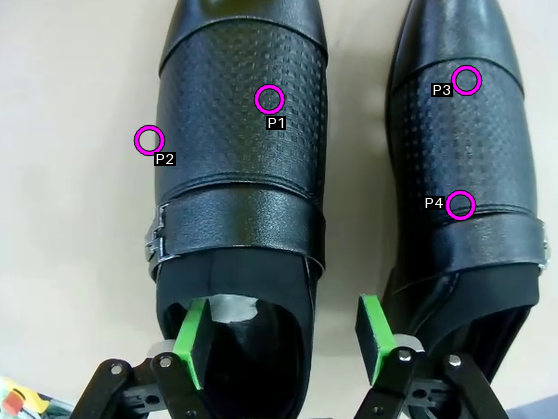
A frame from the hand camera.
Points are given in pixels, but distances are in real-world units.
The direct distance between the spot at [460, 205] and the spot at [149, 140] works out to 6.8 inches.
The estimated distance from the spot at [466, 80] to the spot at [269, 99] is 3.6 inches.
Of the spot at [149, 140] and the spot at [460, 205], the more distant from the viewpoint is the spot at [149, 140].
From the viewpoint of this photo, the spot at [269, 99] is 5.0 inches away.
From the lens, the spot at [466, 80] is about 5.2 inches away.
